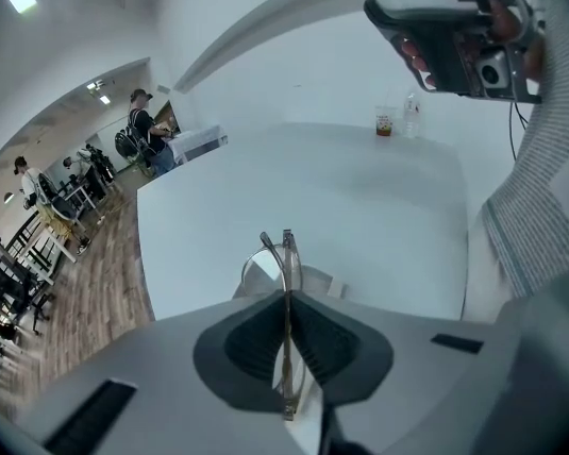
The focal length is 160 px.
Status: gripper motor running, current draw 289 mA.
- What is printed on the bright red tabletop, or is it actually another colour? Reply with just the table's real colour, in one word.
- White
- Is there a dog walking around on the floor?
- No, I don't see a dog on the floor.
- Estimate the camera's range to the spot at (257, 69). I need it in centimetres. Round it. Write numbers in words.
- Eighty-two centimetres
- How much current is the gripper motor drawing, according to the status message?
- The gripper motor is drawing 289 mA.
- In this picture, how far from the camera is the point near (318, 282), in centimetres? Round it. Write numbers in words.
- Nineteen centimetres
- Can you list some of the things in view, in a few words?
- White table, gripper, cup, bottle, people, chairs
